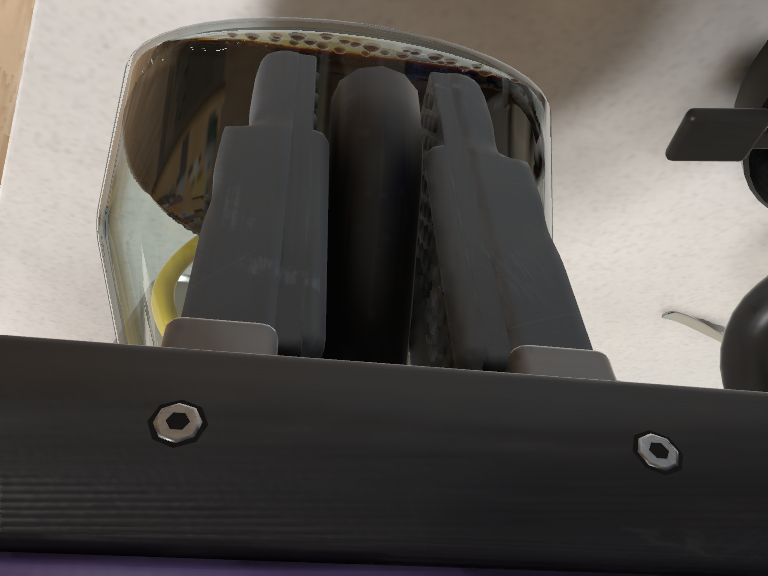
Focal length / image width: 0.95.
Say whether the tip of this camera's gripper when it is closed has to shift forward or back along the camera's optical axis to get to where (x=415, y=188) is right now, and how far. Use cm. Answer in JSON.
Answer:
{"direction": "back", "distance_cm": 3.0}

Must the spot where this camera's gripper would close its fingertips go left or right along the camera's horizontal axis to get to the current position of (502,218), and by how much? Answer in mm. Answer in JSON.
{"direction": "right", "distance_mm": 22}

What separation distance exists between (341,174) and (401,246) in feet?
0.049

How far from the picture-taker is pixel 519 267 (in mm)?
99

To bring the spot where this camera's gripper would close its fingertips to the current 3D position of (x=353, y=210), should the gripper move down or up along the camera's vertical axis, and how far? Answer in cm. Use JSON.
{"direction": "down", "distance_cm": 2.1}

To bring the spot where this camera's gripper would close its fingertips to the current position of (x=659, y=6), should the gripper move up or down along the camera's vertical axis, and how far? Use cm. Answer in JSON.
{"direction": "up", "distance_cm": 6.6}

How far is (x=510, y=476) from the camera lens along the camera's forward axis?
6.3 centimetres

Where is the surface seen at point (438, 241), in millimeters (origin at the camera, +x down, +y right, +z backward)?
(-7, 8, -107)

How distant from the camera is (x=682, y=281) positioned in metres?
0.442

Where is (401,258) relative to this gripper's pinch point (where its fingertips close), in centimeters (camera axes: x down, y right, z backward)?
(2.9, 0.7, 3.2)

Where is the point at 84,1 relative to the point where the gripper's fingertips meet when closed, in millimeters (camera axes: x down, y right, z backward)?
(-68, -102, -109)

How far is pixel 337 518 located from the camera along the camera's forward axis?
0.188 ft

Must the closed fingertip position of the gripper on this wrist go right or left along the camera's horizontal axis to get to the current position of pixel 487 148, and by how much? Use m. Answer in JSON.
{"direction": "right", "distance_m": 0.021}

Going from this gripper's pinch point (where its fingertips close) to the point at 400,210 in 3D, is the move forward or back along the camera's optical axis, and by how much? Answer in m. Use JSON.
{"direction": "back", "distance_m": 0.033}

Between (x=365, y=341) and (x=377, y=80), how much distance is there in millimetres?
44

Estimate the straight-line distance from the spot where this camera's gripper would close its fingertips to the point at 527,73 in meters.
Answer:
0.160

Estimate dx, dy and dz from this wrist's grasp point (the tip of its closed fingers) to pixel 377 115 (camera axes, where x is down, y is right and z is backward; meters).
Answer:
(0.005, 0.003, 0.032)

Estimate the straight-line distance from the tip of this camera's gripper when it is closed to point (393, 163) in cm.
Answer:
3.6

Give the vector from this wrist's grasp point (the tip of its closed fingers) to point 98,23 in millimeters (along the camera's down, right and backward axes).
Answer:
(-64, -100, -118)
